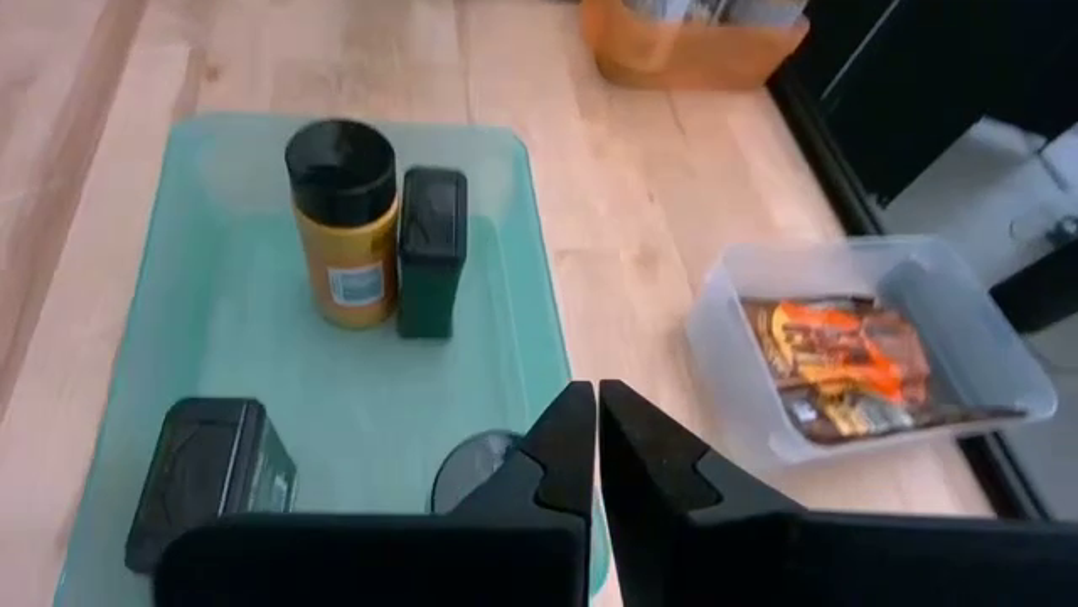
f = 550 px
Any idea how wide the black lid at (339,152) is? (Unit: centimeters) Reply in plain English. The physical width of the black lid at (339,152) comes out to 4.2 centimeters.
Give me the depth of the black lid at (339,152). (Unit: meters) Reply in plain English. The black lid at (339,152) appears at a camera distance of 0.229 meters.
